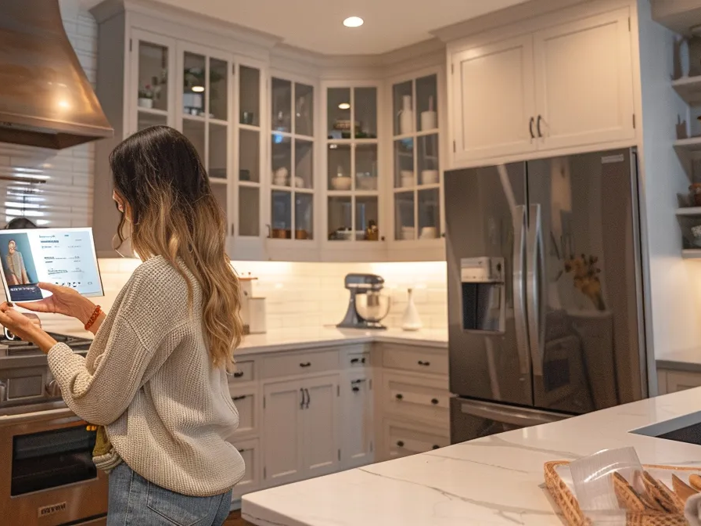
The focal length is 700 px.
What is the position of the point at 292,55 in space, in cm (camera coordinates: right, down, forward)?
(-36, -126, 429)

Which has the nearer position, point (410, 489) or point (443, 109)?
point (410, 489)

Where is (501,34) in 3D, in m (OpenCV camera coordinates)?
(0.76, -1.17, 3.77)

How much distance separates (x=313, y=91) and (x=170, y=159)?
3.20m

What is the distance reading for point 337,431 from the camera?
3.82 m

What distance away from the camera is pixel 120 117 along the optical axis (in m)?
3.41

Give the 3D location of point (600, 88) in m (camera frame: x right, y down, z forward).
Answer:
(1.13, -0.80, 3.44)

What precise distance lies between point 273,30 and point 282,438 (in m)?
2.22

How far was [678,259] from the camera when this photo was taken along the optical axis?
3.51 m

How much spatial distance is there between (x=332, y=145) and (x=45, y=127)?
2.08 meters

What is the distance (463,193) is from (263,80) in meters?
1.35

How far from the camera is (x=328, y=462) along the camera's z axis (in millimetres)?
3760

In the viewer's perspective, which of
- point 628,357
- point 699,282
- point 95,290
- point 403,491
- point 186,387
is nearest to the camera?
point 403,491

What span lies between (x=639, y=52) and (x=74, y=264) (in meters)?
2.60

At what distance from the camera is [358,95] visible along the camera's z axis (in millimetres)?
4570

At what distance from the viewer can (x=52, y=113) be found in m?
2.77

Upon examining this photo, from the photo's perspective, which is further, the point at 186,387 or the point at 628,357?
the point at 628,357

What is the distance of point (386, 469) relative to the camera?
1201 millimetres

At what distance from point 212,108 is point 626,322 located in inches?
90.5

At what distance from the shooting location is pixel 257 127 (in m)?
4.03

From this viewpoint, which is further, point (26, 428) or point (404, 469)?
point (26, 428)

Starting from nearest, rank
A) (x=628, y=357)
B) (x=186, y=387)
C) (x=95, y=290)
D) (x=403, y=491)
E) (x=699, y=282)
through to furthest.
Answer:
(x=403, y=491) → (x=186, y=387) → (x=95, y=290) → (x=628, y=357) → (x=699, y=282)

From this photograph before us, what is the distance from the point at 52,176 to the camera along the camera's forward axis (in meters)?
3.36
